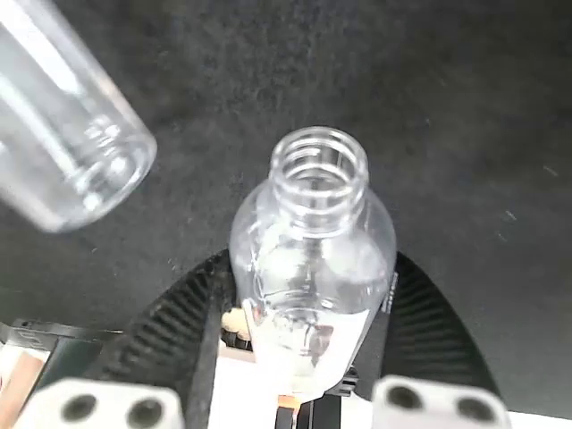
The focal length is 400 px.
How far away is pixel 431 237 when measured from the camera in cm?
16.8

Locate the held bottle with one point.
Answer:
(313, 206)

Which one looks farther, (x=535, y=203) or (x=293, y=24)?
(x=535, y=203)

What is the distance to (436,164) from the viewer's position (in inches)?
5.47

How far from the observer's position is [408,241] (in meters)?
0.17

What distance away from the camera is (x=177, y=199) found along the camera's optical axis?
0.560 feet

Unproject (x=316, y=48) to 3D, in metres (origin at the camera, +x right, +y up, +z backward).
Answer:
(0.010, 0.045, -0.113)

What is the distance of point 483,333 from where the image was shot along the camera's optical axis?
21.9 cm

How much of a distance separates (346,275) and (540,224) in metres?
0.09

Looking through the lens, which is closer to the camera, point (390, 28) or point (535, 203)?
point (390, 28)

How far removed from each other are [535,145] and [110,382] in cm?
13.5

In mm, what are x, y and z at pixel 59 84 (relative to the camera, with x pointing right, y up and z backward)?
(-56, 31, -103)

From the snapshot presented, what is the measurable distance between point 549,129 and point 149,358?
0.421 feet

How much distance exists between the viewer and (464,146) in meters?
0.13

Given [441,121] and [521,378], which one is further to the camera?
[521,378]

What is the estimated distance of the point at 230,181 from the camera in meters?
0.16

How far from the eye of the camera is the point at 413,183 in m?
0.15

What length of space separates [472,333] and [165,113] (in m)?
0.19
